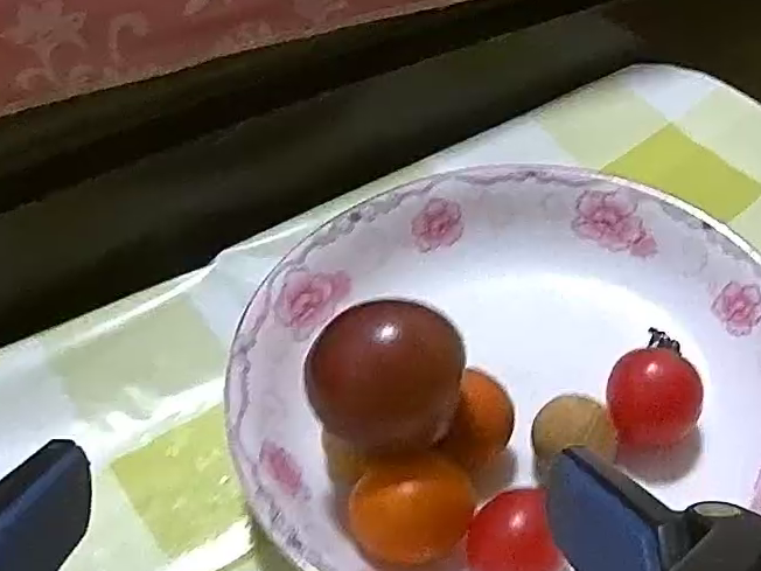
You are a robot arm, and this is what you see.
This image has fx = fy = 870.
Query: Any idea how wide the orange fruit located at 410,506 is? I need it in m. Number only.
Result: 0.033
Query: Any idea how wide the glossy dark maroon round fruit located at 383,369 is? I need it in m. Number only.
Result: 0.039
